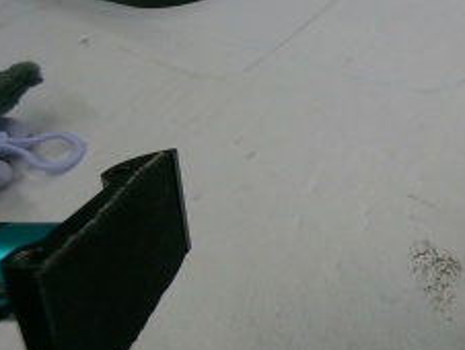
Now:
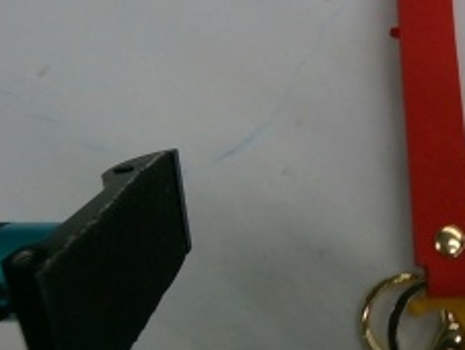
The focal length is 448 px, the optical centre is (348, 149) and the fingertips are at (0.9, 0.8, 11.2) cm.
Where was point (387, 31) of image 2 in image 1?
out of view
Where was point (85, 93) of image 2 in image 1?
[374, 66]
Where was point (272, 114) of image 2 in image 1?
out of view
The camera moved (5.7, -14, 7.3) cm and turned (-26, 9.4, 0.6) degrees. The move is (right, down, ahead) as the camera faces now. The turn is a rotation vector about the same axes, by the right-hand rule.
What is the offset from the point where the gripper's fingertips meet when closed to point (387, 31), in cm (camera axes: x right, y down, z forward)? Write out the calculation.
Same point in image 1: out of view, so can't triangulate
Depth: about 14.5 cm
Right of the camera = (x - centre x) * depth / focal length = (387 - 348) * 14.5 / 448 = 1.3 cm
Down from the camera = (y - centre y) * depth / focal length = (31 - 149) * 14.5 / 448 = -3.8 cm
Offset = (right, down, depth) - fingertips = (1.3, -3.8, 14.5) - (0.9, 0.8, 11.2) = (0.4, -4.6, 3.3) cm
Between the fingers? no
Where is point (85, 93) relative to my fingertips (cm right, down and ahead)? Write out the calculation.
Same point in image 1: (374, 66)
Lens distortion: small
With the camera's turn undone = (374, 66) rotated by (26, -9.4, -0.6) degrees = (294, -184)
Parallax in y = -184 - 93 = -277 px
Pixels from centre = -184 - 149 = -333 px
Depth = (focal length * move down - pixels from centre * move ahead) / parallax = (448 * (-14) - (-333) * 7.3) / (-277) = (-6272 - (-2430.9)) / (-277) = -3841.1 / (-277) = 13.9 cm
Right of the camera = (x - centre x) * depth / focal length = (85 - 348) * 13.9 / 448 = -8.2 cm
Down from the camera = (y - centre y) * depth / focal length = (93 - 149) * 13.9 / 448 = -1.7 cm
Offset = (right, down, depth) - fingertips = (-8.2, -1.7, 13.9) - (0.9, 0.8, 11.2) = (-9.1, -2.5, 2.7) cm
Between the fingers? no
